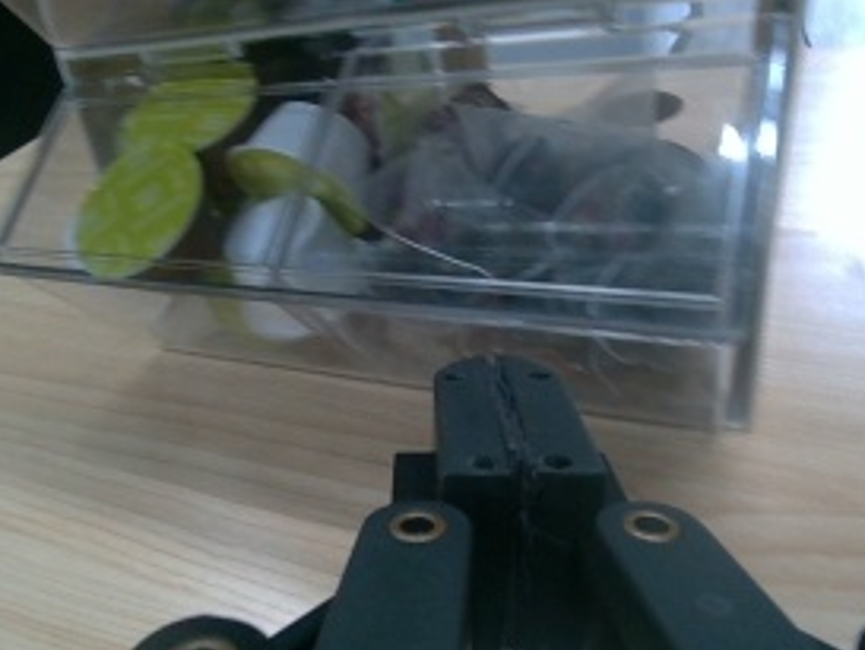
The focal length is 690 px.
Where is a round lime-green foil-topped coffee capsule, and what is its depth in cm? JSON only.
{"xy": [134, 223], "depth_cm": 22.9}
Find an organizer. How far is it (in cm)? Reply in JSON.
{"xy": [362, 185], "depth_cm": 24.2}
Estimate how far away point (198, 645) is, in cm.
5.9
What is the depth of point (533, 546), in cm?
8.0
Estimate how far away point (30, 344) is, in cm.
36.9
